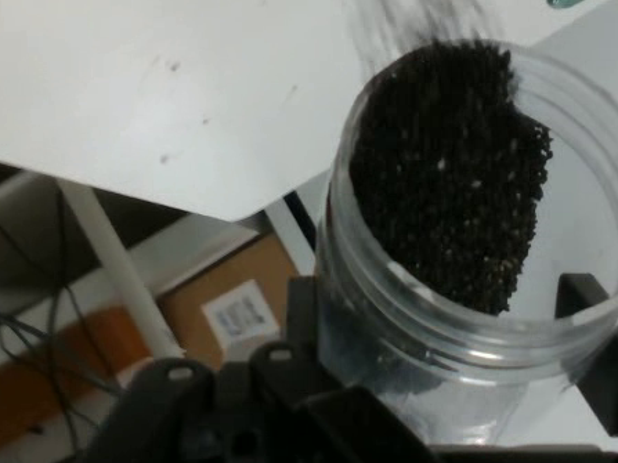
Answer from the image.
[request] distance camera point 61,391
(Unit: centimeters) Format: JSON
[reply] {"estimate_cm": 126.4}
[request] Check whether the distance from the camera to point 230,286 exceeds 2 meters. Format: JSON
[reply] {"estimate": false}
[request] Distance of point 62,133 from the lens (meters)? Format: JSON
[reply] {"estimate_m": 0.467}
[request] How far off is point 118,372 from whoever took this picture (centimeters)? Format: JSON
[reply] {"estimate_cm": 123.4}
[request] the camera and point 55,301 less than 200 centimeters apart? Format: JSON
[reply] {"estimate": true}
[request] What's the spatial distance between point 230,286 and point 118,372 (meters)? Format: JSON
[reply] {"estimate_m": 0.229}
